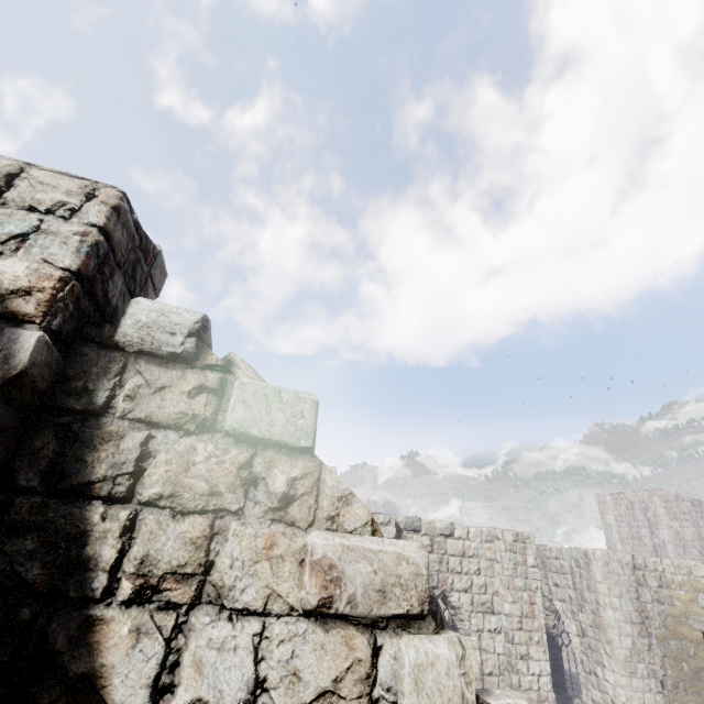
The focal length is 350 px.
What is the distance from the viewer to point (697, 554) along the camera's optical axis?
26.4m

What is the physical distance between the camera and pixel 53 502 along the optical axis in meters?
1.73

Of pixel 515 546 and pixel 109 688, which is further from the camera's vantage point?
pixel 515 546

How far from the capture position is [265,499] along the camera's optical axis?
6.59ft

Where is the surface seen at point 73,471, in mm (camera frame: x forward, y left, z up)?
(1807, 1431, -613)

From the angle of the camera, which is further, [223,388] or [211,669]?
[223,388]

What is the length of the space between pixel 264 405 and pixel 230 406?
0.20 m

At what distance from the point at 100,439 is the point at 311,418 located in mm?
1154

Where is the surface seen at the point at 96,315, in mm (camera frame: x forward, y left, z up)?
(2312, 1680, 242)

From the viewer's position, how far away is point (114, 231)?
91.7 inches

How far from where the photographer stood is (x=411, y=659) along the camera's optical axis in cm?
183

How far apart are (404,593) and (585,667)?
628 inches

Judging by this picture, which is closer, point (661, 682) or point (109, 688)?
point (109, 688)

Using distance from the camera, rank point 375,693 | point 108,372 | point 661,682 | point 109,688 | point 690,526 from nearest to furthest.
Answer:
point 109,688, point 375,693, point 108,372, point 661,682, point 690,526

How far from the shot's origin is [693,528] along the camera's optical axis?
88.5ft

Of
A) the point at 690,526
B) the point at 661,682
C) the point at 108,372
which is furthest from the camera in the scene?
the point at 690,526

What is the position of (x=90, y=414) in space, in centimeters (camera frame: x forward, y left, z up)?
(195, 144, -34)

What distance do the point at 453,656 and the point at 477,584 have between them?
36.5 feet

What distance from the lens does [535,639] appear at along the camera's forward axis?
34.0 feet

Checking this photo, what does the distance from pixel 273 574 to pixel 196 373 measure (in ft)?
4.03

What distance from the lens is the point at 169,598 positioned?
5.57ft

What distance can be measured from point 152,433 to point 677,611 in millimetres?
17693

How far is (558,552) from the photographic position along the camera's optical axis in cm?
1416
